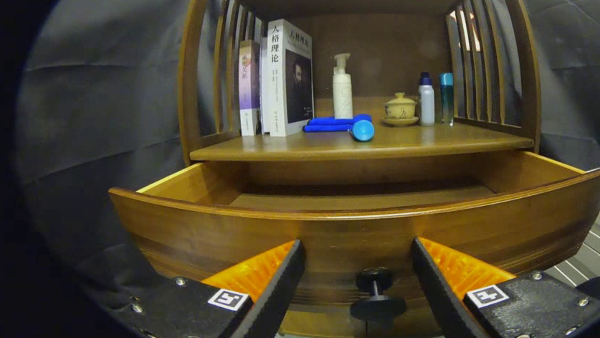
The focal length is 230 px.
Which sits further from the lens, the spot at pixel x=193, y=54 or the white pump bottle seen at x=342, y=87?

It's the white pump bottle seen at x=342, y=87.

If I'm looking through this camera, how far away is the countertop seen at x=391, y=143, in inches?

It's about 11.6 in away.

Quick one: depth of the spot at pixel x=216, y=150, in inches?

Estimated at 13.9 in.

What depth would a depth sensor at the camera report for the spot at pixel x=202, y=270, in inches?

7.7 in, roughly.

